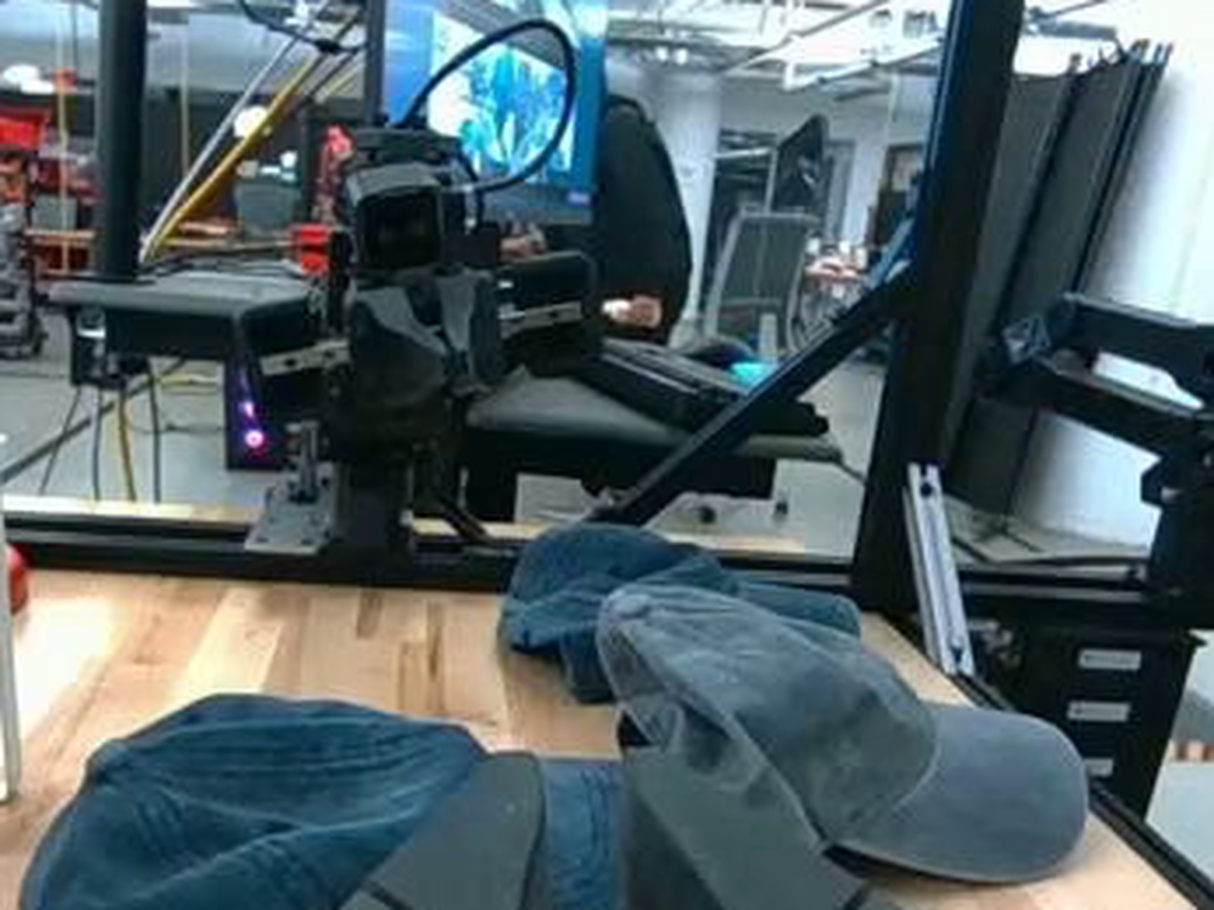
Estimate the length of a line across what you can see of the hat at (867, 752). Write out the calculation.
Actual size ~ 20.8 cm
Endpoints: (599, 633), (1072, 844)
Apparent size = sqrt((1072 - 599)**2 + (844 - 633)**2) = 518 px
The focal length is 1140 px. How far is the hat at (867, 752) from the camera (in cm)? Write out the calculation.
Distance from the camera = focal length * actual size / apparent size = 1140 * 20.8 / 518 = 45.8 cm
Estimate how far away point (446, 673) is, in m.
0.601
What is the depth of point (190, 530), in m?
0.745
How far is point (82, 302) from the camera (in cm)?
101.1
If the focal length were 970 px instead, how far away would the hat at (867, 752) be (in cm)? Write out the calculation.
Distance from the camera = focal length * actual size / apparent size = 970 * 20.8 / 518 = 38.9 cm
